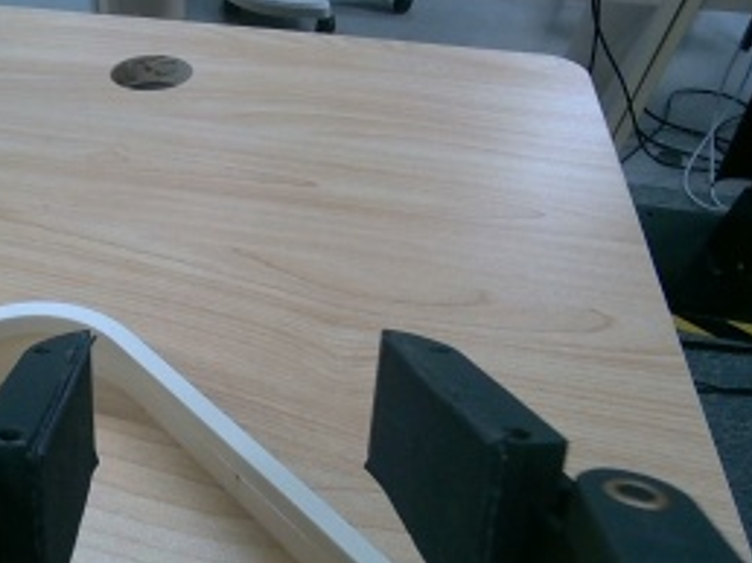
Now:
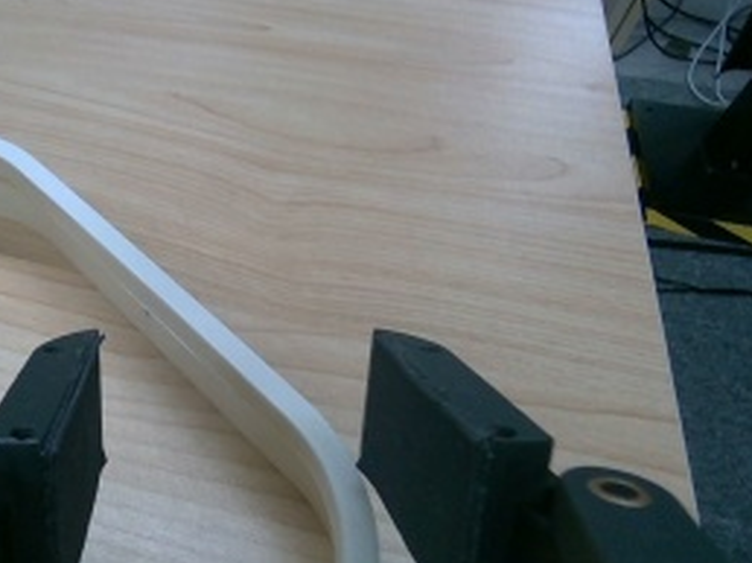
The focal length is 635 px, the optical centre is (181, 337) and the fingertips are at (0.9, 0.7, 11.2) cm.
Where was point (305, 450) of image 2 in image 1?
out of view
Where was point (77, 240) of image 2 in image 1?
[154, 394]
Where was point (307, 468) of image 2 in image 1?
out of view
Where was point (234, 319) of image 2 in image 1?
[315, 477]
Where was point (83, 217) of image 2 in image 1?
[156, 369]
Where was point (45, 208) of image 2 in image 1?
[122, 361]
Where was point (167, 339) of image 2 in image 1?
[253, 499]
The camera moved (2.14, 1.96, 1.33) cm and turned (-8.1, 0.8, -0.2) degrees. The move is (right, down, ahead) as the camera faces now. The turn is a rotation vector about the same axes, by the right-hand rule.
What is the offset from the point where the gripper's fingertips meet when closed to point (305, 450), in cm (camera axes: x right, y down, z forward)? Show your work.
In image 1: out of view, so can't triangulate
Depth ≈ 13.2 cm
Right of the camera = (x - centre x) * depth / focal length = (305 - 181) * 13.2 / 635 = 2.6 cm
Down from the camera = (y - centre y) * depth / focal length = (450 - 337) * 13.2 / 635 = 2.3 cm
Offset = (right, down, depth) - fingertips = (2.6, 2.3, 13.2) - (0.9, 0.7, 11.2) = (1.7, 1.6, 2.0) cm
Between the fingers? no
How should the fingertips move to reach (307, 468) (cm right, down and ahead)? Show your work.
In image 1: out of view, so can't triangulate
Depth ≈ 13.6 cm
Right of the camera = (x - centre x) * depth / focal length = (307 - 181) * 13.6 / 635 = 2.7 cm
Down from the camera = (y - centre y) * depth / focal length = (468 - 337) * 13.6 / 635 = 2.8 cm
Offset = (right, down, depth) - fingertips = (2.7, 2.8, 13.6) - (0.9, 0.7, 11.2) = (1.8, 2.1, 2.4) cm
Between the fingers? no
